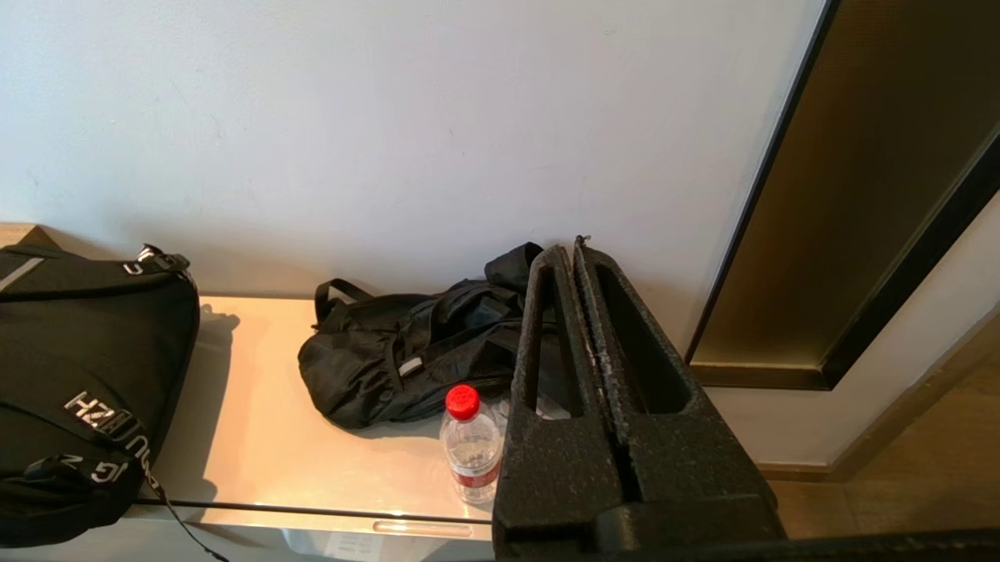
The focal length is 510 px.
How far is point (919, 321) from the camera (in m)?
0.876
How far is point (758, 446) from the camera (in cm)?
127.1
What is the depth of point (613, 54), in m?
0.549
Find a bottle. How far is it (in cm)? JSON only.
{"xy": [470, 434], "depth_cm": 51.2}
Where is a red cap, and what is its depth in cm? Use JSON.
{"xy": [463, 396], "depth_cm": 48.8}
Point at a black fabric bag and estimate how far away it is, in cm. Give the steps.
Location: (98, 317)
Opposite edges: (99, 261), (99, 525)
Apparent size = 525 − 261 = 264 px
Physical size ≈ 33.7 cm
Depth = focal length × physical size ÷ apparent size = 510 × 33.7 ÷ 264 = 65.1 cm
